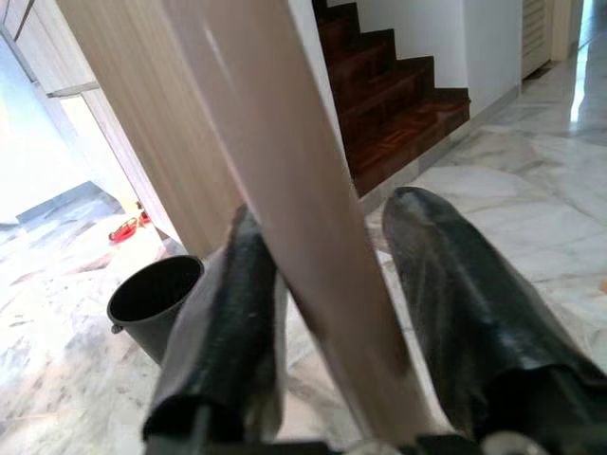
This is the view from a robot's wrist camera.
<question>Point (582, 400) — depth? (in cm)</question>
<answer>I'd say 7.2 centimetres.</answer>
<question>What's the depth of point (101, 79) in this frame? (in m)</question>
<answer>Close to 1.251 metres.</answer>
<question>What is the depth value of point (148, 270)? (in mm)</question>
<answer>I'd estimate 1195 millimetres.</answer>
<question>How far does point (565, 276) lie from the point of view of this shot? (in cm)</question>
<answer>Estimated at 104.5 centimetres.</answer>
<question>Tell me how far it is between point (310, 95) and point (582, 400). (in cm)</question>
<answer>Straight line: 7.6 centimetres.</answer>
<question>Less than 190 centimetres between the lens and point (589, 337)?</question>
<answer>Yes.</answer>
